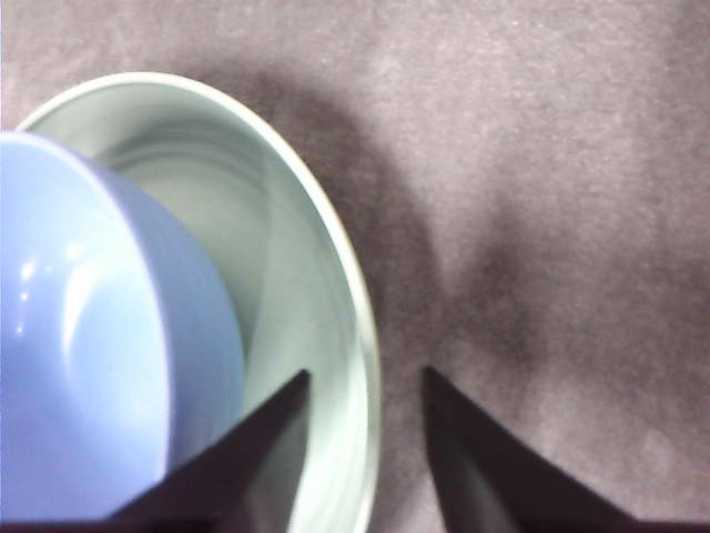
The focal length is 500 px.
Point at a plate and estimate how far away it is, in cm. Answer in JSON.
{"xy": [301, 278], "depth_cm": 15.2}
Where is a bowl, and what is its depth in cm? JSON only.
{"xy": [90, 366], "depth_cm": 17.7}
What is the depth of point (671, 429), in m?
0.12
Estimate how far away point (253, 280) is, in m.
0.16
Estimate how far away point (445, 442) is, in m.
0.10
